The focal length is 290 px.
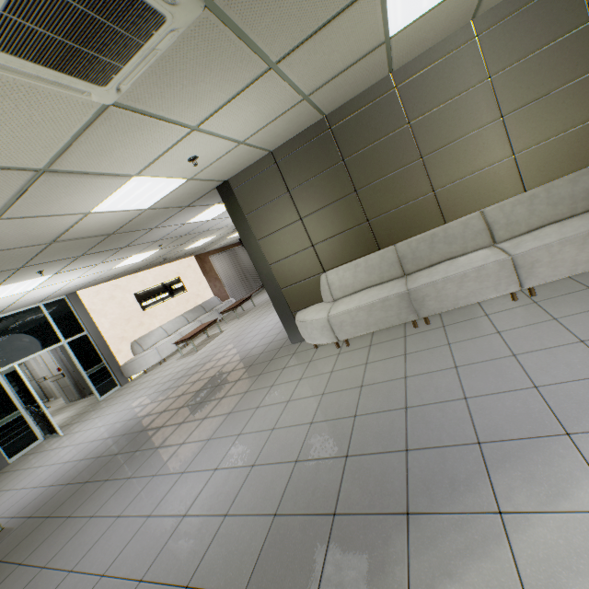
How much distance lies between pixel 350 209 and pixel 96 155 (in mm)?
3385

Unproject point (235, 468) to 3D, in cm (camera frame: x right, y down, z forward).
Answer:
(-60, 176, 298)

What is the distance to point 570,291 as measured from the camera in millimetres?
3312

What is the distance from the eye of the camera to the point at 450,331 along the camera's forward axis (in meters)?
3.63

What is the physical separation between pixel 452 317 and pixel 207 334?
29.0ft

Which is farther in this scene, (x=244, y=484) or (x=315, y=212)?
(x=315, y=212)

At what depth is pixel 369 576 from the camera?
1598 millimetres

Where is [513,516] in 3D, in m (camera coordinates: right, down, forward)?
(1.17, 1.18, 1.56)

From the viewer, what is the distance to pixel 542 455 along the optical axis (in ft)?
5.88

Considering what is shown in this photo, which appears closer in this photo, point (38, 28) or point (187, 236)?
point (38, 28)

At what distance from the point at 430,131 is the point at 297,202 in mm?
2152

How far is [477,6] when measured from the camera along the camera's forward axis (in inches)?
131

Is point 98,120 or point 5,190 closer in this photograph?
point 98,120

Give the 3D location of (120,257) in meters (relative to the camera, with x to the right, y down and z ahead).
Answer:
(-4.33, -0.92, 7.31)

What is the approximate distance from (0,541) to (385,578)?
16.1 ft

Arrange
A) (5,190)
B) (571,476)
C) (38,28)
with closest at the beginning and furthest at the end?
(38,28) < (571,476) < (5,190)

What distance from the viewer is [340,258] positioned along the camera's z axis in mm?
5027

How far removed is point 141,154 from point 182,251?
8640 mm

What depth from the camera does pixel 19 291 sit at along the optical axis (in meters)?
6.12

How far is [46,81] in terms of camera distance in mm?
1720

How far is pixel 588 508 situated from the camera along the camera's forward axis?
1.46 metres

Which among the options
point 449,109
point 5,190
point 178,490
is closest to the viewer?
point 5,190

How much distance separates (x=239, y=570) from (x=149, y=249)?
7.74 metres
